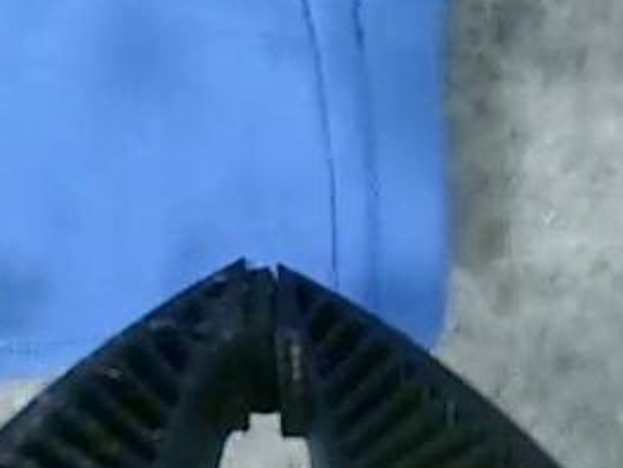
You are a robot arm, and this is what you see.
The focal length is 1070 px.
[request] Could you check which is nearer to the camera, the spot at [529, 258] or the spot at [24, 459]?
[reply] spot at [24, 459]
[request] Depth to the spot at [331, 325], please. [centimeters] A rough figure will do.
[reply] 13
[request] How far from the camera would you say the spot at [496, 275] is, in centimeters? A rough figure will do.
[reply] 17
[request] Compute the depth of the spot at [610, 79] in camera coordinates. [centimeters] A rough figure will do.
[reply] 16
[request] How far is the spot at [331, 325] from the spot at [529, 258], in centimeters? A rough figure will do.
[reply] 5
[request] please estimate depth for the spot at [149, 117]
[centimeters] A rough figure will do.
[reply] 16
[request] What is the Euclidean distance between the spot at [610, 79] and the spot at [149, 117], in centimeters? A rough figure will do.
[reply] 7
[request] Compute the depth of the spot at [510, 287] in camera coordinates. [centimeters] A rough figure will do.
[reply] 17
